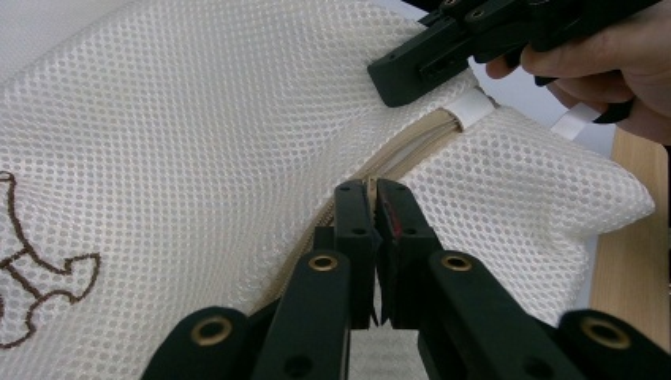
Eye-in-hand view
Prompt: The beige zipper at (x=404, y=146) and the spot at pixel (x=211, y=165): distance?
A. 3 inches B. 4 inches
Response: B

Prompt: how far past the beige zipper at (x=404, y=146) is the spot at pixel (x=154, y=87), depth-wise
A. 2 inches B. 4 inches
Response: A

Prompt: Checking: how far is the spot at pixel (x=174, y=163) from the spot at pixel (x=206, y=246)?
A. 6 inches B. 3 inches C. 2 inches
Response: C

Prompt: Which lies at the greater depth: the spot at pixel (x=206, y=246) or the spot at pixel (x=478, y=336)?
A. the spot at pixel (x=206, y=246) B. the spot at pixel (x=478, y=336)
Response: A

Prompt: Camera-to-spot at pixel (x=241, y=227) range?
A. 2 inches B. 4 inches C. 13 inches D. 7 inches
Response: D

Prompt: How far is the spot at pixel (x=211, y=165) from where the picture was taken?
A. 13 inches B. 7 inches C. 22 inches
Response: B

